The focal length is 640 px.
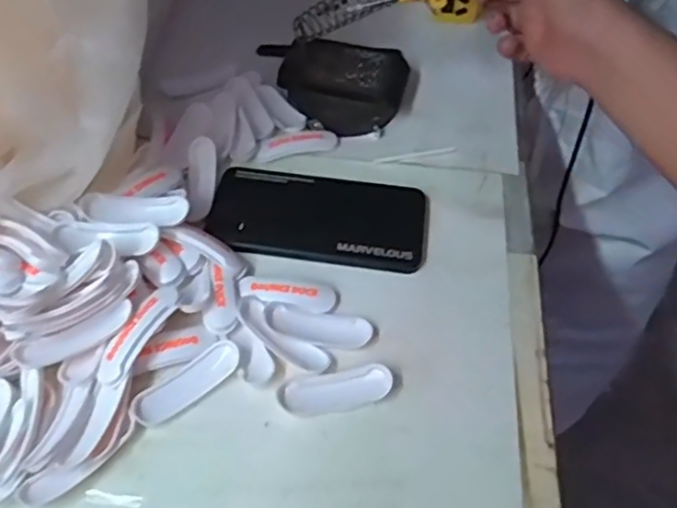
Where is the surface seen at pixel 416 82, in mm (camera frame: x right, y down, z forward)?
(73, -161, 585)

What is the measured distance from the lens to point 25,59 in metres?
0.34

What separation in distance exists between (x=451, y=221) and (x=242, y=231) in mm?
159

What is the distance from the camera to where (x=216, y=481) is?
382 mm

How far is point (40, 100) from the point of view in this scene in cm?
36.5

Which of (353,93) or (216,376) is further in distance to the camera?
(353,93)

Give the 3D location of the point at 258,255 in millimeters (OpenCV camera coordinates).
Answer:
(-58, 0, 464)

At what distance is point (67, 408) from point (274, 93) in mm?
308

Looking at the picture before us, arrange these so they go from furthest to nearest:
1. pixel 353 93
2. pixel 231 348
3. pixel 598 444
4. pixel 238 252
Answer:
pixel 598 444 → pixel 353 93 → pixel 238 252 → pixel 231 348

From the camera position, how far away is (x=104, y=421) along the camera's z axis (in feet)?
1.26

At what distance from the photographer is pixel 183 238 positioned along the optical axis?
0.44m

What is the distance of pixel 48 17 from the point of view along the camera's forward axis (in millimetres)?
319

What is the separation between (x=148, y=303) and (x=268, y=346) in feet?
0.27

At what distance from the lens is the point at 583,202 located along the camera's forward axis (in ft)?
2.33

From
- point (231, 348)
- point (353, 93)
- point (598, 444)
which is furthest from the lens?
point (598, 444)

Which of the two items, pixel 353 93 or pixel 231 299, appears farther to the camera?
pixel 353 93

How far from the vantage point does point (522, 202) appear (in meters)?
0.51

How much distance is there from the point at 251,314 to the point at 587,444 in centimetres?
89.0

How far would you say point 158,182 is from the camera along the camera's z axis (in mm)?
464

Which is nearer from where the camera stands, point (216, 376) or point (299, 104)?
point (216, 376)

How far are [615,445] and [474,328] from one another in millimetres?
827

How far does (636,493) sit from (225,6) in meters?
0.99

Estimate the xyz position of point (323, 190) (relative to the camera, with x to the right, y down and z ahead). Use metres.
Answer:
(-0.012, -0.050, 0.496)
